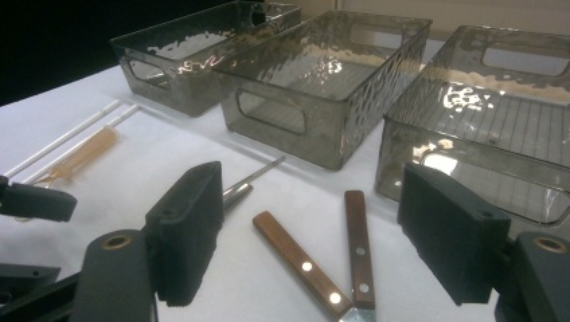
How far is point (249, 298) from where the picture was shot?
0.194 metres

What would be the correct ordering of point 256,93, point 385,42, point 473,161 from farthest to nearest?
point 385,42, point 256,93, point 473,161

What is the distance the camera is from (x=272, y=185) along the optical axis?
27.3cm

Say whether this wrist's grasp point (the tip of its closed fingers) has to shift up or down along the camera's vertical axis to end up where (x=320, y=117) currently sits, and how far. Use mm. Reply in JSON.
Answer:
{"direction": "up", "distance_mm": 44}

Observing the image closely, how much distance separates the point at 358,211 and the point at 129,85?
0.383m

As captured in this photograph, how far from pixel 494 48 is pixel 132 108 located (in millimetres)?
481

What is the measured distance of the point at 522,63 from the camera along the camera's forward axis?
35.8 cm

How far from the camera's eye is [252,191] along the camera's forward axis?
0.269 meters

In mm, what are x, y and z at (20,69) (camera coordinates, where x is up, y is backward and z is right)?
(168, -528, -479)

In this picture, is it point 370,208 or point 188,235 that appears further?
point 370,208

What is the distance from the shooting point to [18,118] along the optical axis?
0.398m

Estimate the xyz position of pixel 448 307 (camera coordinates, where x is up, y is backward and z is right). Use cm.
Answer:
(-9.2, -18.1, 10.2)

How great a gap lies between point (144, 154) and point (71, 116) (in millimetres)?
167

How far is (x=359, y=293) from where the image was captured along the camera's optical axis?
0.182 m

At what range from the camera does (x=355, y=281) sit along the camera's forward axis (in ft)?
0.618

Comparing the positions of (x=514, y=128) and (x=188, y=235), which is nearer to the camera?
(x=188, y=235)

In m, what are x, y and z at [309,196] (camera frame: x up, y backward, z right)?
(-0.031, -0.260, 0.022)

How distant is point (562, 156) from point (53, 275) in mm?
425

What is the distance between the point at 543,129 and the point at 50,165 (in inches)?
21.26

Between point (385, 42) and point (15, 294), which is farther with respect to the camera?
point (385, 42)

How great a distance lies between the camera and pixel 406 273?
0.656 feet

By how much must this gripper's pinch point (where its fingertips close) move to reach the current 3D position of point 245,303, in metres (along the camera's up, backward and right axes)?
(-0.087, -0.078, -0.035)

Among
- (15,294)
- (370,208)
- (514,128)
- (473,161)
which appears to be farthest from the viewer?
(514,128)

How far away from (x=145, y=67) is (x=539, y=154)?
0.460 m

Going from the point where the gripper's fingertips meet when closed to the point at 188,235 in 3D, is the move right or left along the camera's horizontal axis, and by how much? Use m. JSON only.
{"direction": "left", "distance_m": 0.031}

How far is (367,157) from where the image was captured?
296 millimetres

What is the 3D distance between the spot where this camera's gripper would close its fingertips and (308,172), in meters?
0.173
